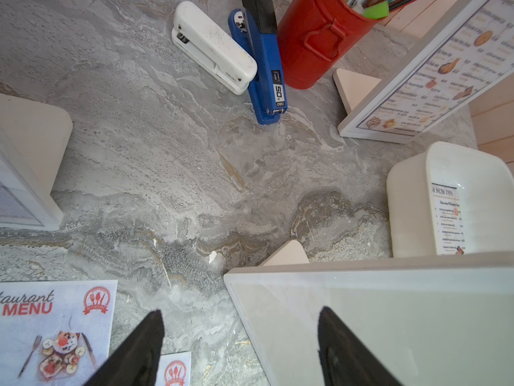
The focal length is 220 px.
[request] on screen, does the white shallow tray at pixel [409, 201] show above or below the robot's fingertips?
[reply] above
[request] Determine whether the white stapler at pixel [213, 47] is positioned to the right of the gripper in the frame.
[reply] no
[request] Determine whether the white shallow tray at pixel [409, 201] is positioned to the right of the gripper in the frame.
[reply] yes
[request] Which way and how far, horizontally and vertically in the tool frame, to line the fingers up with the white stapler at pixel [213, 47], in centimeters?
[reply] 3 centimeters to the left and 11 centimeters up
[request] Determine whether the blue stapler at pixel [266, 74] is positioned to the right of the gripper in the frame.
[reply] yes
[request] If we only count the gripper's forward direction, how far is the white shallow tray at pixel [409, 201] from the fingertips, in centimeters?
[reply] 20 centimeters
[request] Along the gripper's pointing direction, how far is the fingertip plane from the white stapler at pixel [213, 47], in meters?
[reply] 0.22 meters
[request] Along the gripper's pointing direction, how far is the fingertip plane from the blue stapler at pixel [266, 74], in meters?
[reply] 0.23 meters
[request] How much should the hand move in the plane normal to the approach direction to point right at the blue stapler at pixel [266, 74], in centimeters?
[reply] 3 centimeters to the right and 8 centimeters up
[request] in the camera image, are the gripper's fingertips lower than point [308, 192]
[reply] yes
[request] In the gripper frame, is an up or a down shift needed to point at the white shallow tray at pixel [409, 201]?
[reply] down
